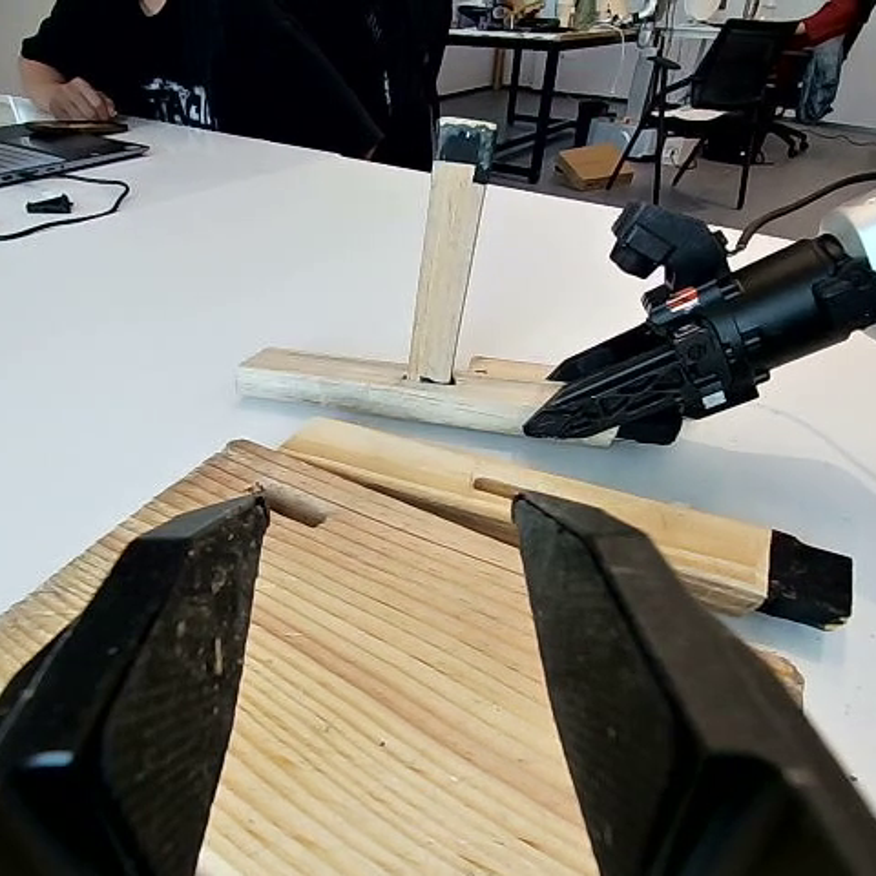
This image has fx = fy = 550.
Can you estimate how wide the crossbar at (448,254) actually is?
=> 1.0 in.
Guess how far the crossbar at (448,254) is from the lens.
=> 11.1 in.
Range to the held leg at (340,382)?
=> 12.7 in.
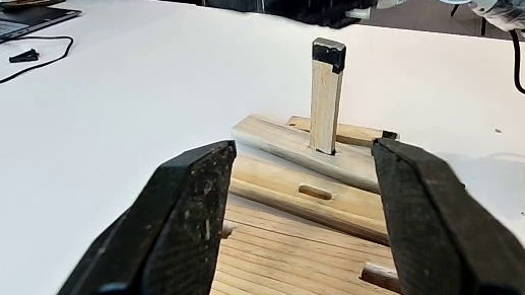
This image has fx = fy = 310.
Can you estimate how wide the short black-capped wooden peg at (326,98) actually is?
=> 1.0 in.
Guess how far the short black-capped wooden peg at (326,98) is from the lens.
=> 10.9 in.
